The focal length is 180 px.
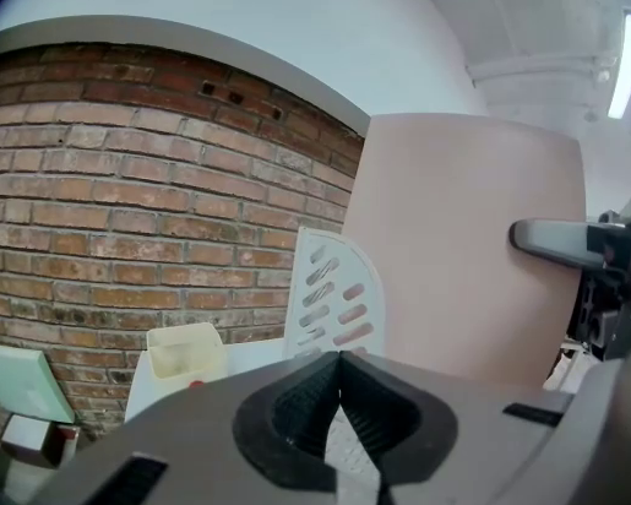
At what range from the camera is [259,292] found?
20.12 inches

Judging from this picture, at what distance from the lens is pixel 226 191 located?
16.80 inches

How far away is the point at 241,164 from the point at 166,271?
31.5cm

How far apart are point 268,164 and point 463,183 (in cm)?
46.1

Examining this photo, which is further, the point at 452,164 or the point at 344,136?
the point at 344,136

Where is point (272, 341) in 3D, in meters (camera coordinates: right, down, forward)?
(-0.126, 0.253, 0.492)

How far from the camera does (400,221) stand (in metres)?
0.152

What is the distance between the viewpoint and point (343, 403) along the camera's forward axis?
9.1cm

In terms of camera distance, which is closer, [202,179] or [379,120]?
[379,120]

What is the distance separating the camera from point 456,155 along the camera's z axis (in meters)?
0.131

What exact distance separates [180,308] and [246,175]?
37.0cm

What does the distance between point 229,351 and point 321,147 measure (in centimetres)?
62.8

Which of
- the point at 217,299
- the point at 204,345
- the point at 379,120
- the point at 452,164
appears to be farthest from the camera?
the point at 217,299

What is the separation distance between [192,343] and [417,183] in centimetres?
38.6

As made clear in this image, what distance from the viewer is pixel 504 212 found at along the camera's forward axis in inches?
4.15

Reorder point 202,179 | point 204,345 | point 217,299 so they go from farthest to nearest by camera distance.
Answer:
point 217,299 → point 202,179 → point 204,345

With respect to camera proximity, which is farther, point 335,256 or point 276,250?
point 276,250

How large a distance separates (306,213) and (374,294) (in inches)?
17.49

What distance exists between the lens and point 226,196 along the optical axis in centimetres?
42.9

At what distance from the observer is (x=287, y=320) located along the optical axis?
20.6cm

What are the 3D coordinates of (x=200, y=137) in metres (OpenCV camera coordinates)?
(-0.276, -0.271, 0.369)

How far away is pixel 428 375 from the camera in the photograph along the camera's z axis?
0.064 m

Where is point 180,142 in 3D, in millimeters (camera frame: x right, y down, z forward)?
(-313, -253, 349)
